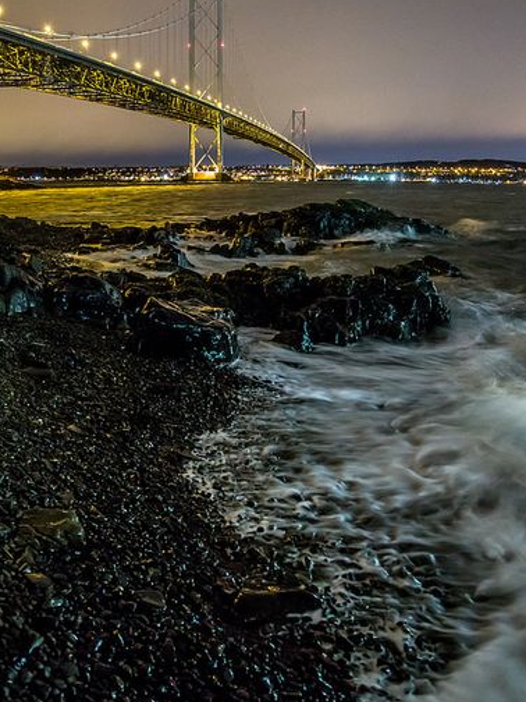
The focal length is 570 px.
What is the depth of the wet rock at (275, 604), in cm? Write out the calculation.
Edges: (232, 604), (318, 600)
Real span ≈ 27.4 cm
Span in pixels = √((318 − 232)² + (604 − 600)²) = 86 px
Distance from the camera = focal length × real span ÷ span in pixels = 570 × 27.4 ÷ 86 = 181.6 cm
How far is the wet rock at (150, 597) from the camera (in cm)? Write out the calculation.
Edges: (135, 593), (165, 602)
Real span ≈ 9.6 cm
Span in pixels = √((165 − 135)² + (602 − 593)²) = 31 px
Distance from the camera = focal length × real span ÷ span in pixels = 570 × 9.6 ÷ 31 = 176.5 cm
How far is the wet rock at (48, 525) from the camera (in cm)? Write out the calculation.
Edges: (19, 523), (81, 523)
Real span ≈ 21.0 cm
Span in pixels = 81 − 19 = 62 px
Distance from the camera = focal length × real span ÷ span in pixels = 570 × 21.0 ÷ 62 = 193.1 cm
